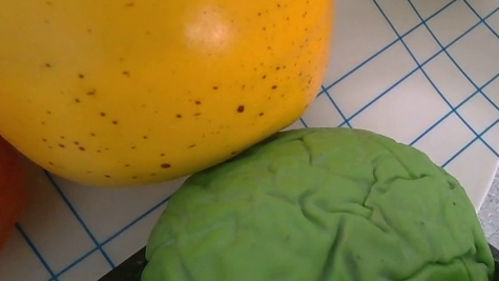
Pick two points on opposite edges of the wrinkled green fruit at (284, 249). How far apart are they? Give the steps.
Physical size: about 6.5 cm
Endpoints: (146, 249), (490, 249)
Apparent size = 490 - 146 = 344 px
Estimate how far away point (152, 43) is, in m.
0.055
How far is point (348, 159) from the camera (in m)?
0.082
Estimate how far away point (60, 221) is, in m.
0.110
